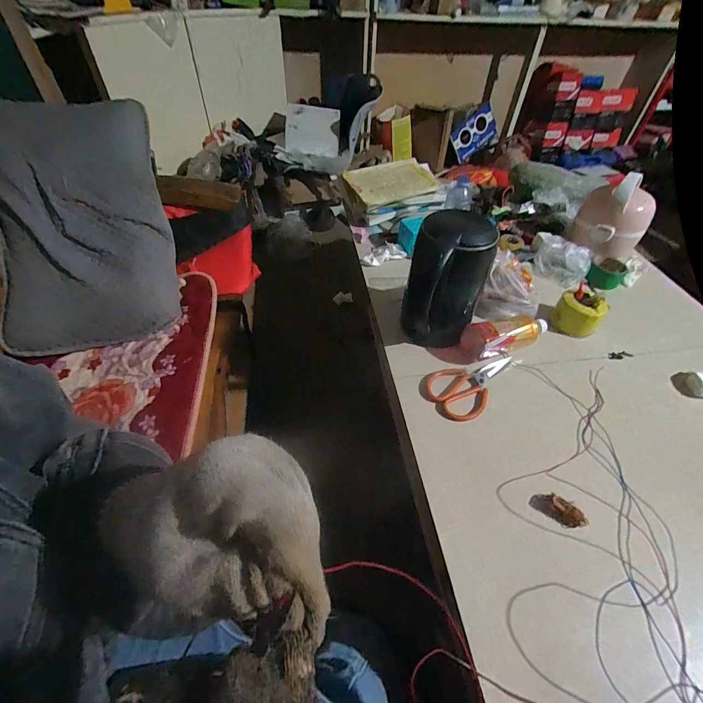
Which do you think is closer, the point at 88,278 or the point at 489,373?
the point at 489,373

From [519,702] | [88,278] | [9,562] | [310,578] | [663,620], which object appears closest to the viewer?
[310,578]

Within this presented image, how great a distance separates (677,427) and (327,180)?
1523 millimetres

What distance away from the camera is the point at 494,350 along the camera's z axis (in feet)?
2.278

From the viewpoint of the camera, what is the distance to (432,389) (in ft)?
2.134

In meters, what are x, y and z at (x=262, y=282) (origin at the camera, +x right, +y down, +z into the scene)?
(-0.365, -0.282, 1.458)

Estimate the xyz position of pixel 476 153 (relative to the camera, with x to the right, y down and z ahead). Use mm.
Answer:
(754, -1188, 2146)

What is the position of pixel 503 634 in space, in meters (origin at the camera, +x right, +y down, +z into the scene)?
(0.179, 0.334, 0.422)

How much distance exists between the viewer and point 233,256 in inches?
40.03

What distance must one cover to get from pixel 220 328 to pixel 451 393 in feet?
1.887

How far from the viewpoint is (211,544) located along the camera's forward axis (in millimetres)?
160

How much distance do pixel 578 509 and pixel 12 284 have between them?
1.233 m

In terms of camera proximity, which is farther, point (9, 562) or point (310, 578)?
point (9, 562)

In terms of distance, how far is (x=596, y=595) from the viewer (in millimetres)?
441

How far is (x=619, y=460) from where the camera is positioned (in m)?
0.566

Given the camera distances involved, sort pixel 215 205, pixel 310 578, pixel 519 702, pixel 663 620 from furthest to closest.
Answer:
pixel 215 205
pixel 663 620
pixel 519 702
pixel 310 578

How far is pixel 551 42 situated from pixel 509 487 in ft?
8.009

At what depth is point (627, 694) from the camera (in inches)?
15.02

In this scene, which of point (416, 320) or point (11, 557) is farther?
point (416, 320)

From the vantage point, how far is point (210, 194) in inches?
38.22

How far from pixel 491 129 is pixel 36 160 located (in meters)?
2.207

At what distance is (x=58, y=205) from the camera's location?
2.816 ft

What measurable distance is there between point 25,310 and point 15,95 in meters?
0.546
